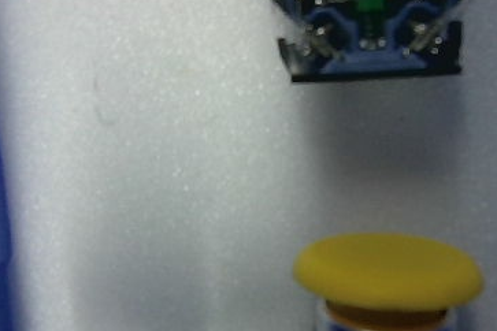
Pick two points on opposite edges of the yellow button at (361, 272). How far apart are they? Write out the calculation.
Real span: about 4.2 cm
Endpoints: (295, 272), (479, 272)
Span in the image = 479 - 295 = 184 px
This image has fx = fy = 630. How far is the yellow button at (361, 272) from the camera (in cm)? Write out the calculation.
Distance = focal length * real span / span in the image = 630 * 4.2 / 184 = 14.4 cm
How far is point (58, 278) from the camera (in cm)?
15.4
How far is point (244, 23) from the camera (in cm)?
14.7
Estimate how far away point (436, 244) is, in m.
0.150
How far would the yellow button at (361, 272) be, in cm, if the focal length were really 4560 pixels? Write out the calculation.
Distance = focal length * real span / span in the image = 4560 * 4.2 / 184 = 104.1 cm
